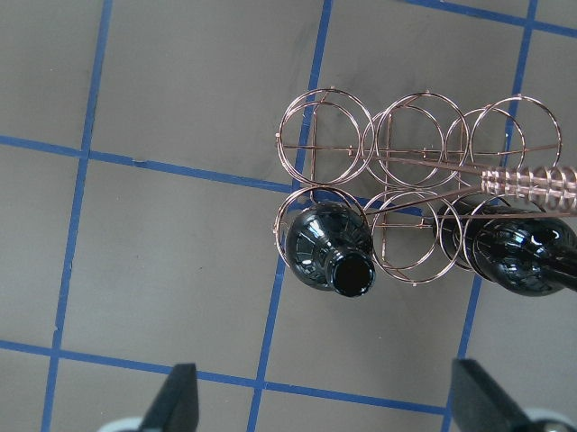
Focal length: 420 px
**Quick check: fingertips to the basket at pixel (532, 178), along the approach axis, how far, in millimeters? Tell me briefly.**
Still 21 mm.

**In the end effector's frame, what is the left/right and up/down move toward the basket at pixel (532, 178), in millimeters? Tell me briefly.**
89 mm to the right and 73 mm up, roughly.

